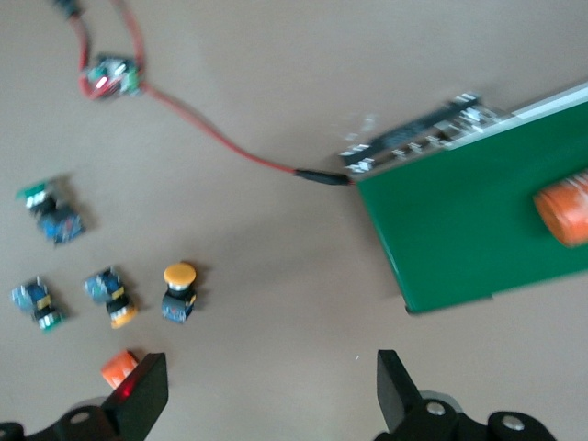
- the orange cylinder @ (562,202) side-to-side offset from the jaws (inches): right by 8
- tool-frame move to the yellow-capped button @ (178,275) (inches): left by 6, down by 1, forward by 11
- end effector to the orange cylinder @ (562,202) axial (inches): 4
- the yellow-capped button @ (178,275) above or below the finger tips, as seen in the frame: above
